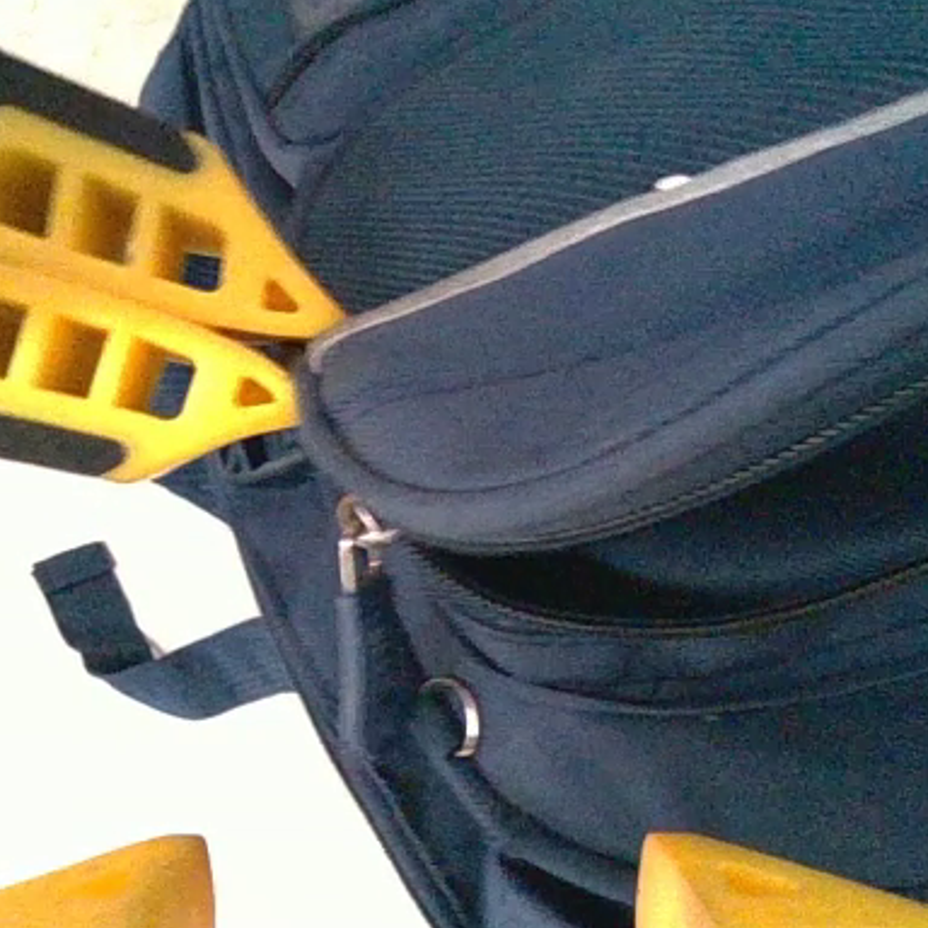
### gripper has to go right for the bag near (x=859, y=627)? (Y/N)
Y

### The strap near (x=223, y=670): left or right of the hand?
Should be left.

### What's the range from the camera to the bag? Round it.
0.13 m.

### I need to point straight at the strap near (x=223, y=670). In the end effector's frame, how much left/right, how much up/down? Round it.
The gripper should go 0.06 m left and 0.10 m down.

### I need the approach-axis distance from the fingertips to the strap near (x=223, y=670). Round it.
0.17 m ahead.

